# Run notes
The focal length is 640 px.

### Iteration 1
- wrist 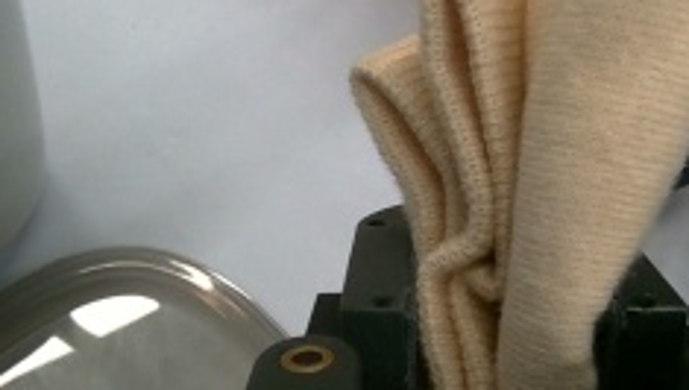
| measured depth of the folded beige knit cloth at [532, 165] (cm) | 7.0 |
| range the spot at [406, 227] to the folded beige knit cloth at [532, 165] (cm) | 3.1 |

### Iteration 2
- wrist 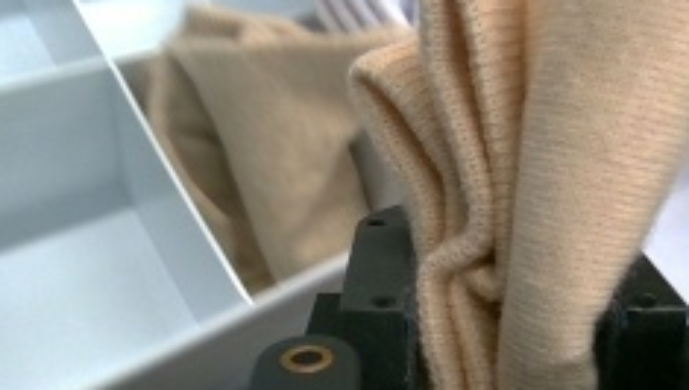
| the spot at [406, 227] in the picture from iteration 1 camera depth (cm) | 9.8 |
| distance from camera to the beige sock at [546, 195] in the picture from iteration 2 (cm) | 6.9 |
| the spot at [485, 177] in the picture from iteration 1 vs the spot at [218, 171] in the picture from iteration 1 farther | spot at [218, 171] in the picture from iteration 1 |
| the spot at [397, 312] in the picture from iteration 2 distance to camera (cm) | 7.5 |
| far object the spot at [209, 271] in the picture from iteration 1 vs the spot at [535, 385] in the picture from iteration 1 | spot at [209, 271] in the picture from iteration 1 |
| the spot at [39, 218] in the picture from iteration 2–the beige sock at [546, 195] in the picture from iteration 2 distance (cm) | 16.9 |
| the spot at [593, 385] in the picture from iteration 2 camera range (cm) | 7.4 |
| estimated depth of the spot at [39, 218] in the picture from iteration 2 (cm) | 19.6 |
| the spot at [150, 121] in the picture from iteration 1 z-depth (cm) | 17.7 |
